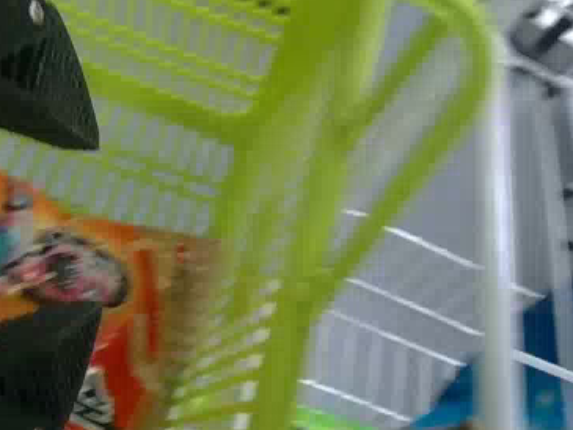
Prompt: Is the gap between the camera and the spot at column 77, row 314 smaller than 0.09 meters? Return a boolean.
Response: false

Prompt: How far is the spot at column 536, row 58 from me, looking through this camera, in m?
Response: The camera is 2.330 meters from the spot at column 536, row 58.

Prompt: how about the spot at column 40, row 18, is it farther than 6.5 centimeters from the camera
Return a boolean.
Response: true

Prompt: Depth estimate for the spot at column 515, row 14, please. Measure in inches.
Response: The depth is 11.5 inches.

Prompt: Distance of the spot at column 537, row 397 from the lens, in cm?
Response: It's roughly 32.2 centimeters from the lens.

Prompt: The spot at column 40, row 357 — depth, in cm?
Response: The spot at column 40, row 357 sits about 13.5 centimeters away.

